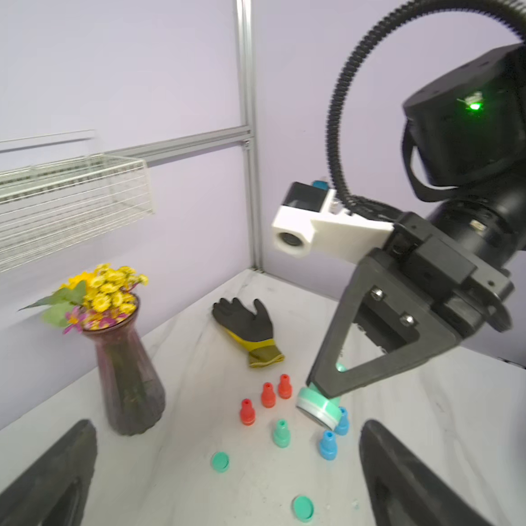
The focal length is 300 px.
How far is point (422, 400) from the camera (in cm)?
52.2
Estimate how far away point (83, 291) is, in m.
0.42
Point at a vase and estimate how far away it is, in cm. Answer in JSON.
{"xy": [134, 395], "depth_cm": 49.5}
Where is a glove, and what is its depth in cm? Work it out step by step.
Position in the image: (251, 328)
Edge pixels: (236, 340), (269, 316)
Span in pixels = √((269 - 236)² + (340 - 316)²) = 41 px
Physical span ≈ 9.5 cm
Distance from the camera = focal length × physical span / span in pixels = 300 × 9.5 / 41 = 69.5 cm
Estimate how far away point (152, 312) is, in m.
0.76
